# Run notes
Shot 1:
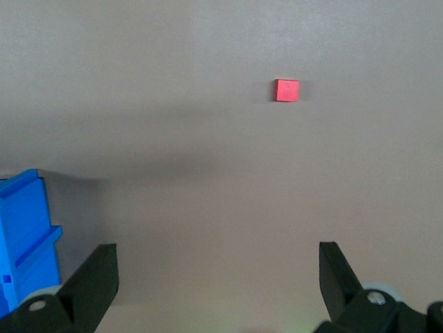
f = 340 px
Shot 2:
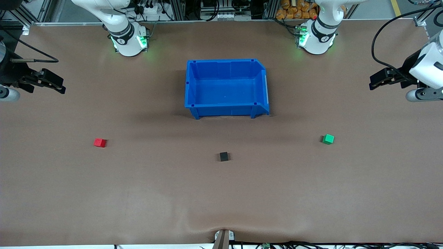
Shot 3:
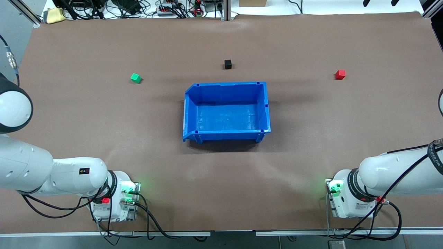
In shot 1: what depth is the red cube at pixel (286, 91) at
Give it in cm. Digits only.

58.2

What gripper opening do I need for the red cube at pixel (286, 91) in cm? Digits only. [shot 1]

4.2

